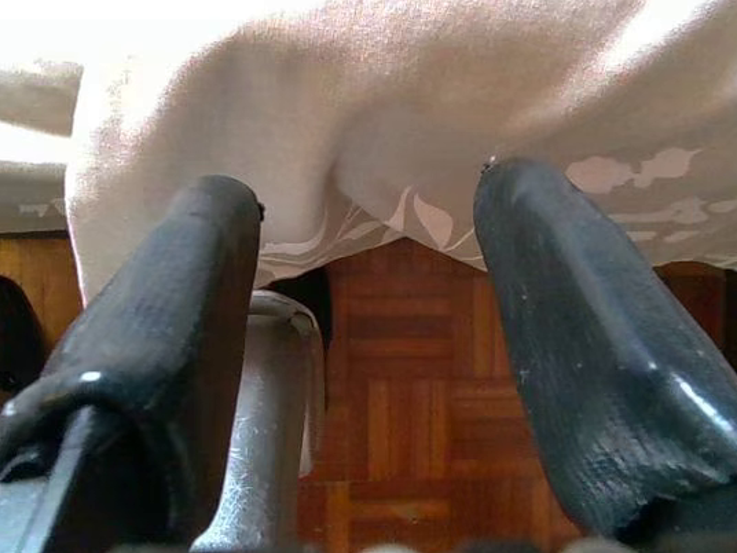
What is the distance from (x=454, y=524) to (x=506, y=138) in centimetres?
65.3

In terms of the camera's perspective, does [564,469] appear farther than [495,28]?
No

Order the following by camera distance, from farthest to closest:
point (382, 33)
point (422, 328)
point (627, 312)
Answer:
point (422, 328) → point (382, 33) → point (627, 312)

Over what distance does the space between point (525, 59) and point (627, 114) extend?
0.04 m

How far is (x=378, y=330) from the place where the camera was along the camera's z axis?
671 mm

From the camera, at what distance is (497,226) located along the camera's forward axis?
0.09m

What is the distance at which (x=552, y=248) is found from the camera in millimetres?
69

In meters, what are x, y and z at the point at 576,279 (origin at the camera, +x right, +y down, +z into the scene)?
(0.025, 0.000, 0.064)

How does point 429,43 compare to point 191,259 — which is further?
point 429,43

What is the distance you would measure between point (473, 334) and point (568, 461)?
0.62 meters

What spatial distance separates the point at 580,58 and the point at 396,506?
0.66 m

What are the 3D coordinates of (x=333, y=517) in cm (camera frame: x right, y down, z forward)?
(-4.5, 30.6, 69.8)

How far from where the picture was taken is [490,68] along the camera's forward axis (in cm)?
14.1

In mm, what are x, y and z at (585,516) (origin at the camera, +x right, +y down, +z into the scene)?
(25, 28, 64)

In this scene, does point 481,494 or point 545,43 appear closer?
point 545,43

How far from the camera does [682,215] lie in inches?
9.04

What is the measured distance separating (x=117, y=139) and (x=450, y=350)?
578 mm

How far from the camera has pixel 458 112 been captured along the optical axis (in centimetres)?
15.2

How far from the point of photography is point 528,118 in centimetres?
15.4

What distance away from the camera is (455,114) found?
0.15m

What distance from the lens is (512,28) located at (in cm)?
13.4

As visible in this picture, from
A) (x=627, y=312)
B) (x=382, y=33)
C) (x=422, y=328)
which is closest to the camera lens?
(x=627, y=312)

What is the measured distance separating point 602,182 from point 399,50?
0.326ft
